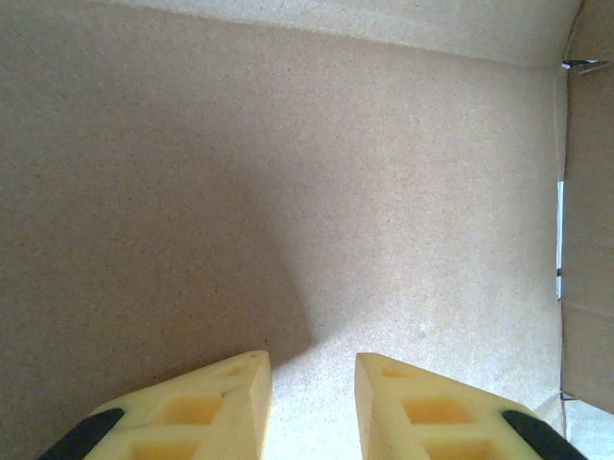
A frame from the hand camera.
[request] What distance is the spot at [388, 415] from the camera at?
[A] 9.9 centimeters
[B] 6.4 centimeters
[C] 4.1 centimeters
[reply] B
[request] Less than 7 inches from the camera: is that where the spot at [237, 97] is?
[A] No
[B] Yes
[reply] B
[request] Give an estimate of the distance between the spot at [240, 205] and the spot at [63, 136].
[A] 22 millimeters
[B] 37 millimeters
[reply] B
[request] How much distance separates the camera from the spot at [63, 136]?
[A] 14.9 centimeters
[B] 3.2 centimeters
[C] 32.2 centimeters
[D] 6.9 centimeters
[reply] D
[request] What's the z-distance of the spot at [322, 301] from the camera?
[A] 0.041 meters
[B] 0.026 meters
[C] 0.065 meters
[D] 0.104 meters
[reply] D
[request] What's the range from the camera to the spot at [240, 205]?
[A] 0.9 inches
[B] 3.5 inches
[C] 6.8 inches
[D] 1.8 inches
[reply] B
